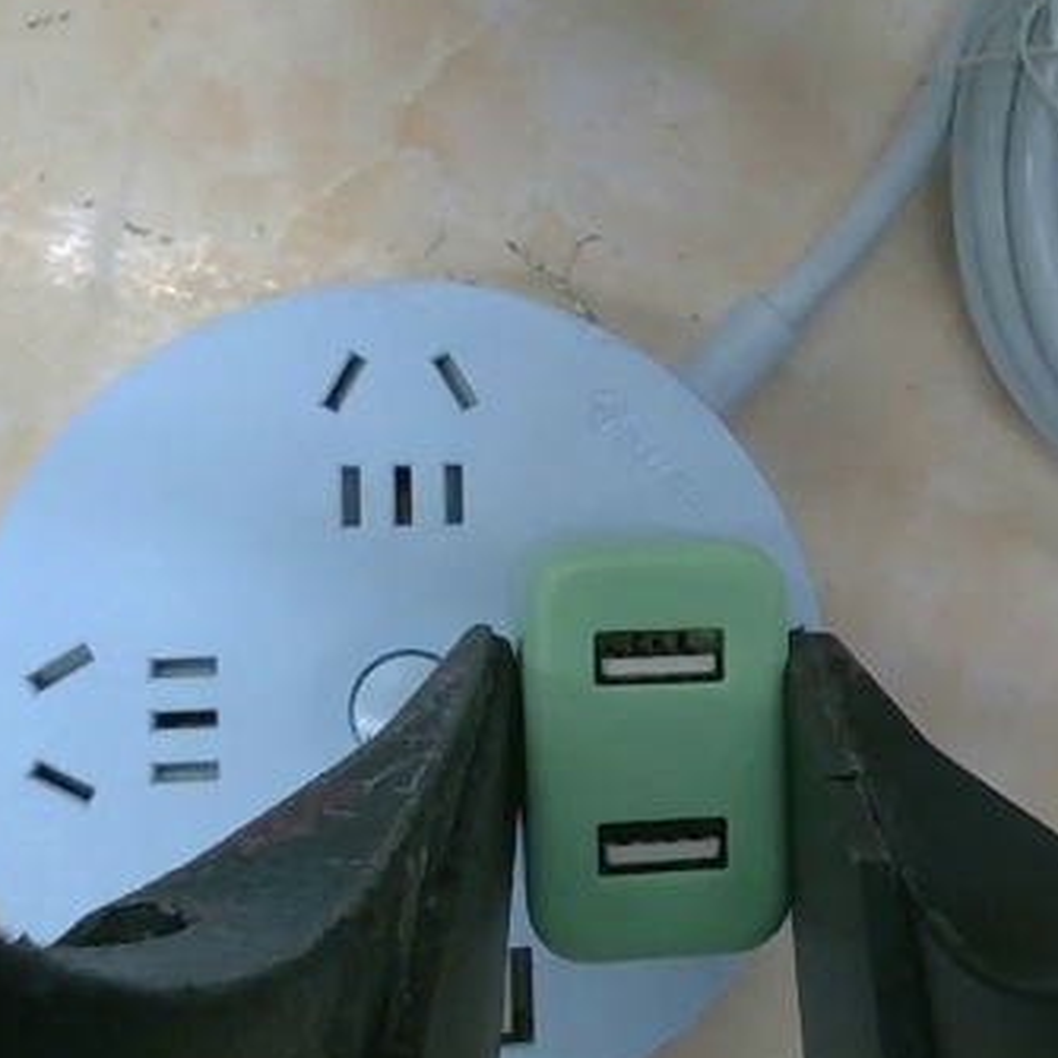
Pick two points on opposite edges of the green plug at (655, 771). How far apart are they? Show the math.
True size ~ 3.9 cm
Edge pixels: (655, 540), (655, 958)
Size in pixels = 958 - 540 = 418 px
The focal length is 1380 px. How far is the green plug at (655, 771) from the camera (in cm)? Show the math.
Distance = focal length * true size / size in pixels = 1380 * 3.9 / 418 = 12.9 cm
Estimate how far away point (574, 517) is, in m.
0.175
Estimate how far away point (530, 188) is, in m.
0.204
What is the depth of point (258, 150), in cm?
19.7
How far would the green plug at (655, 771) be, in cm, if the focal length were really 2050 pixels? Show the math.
Distance = focal length * true size / size in pixels = 2050 * 3.9 / 418 = 19.1 cm
